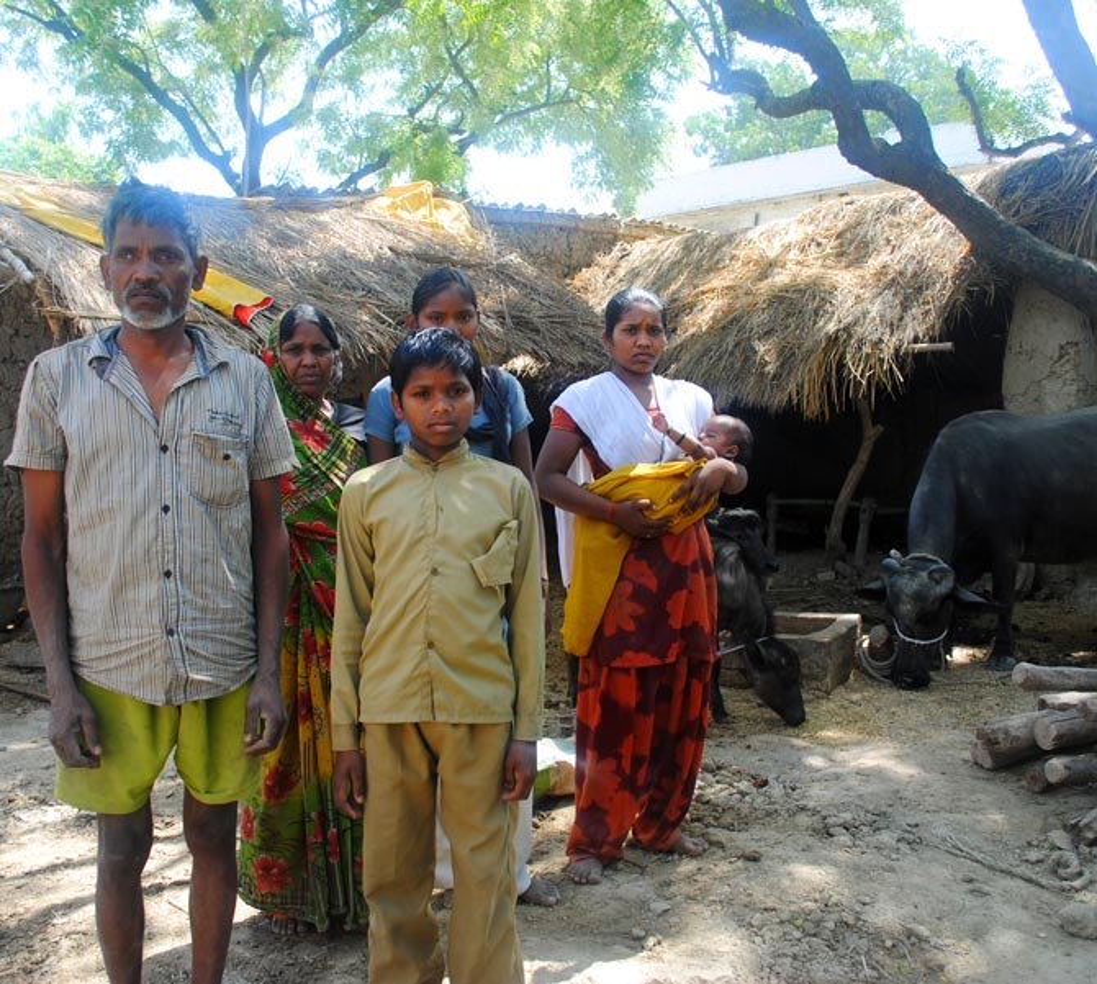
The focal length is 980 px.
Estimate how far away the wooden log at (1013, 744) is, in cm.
393.5
